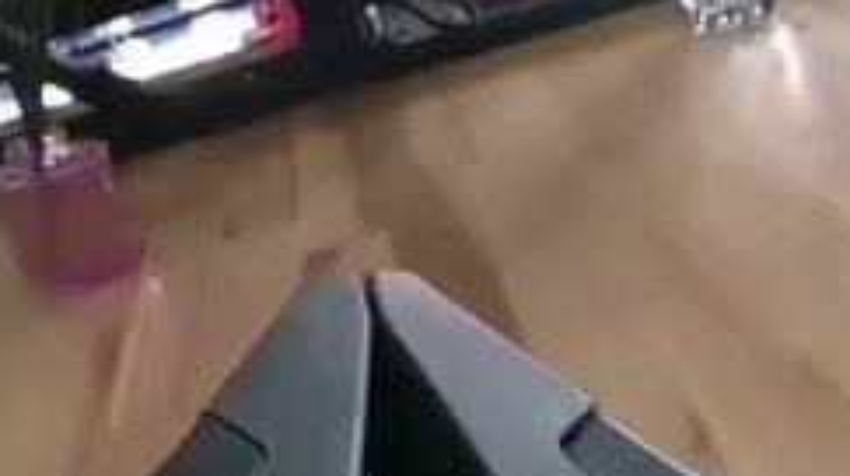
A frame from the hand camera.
Q: I'm curious how wide the pink vase is. (Unit: m) Roughly is fine.
A: around 0.06m
Q: How far does the camera sit from the pink vase, in m? Roughly is fine.
A: around 0.59m
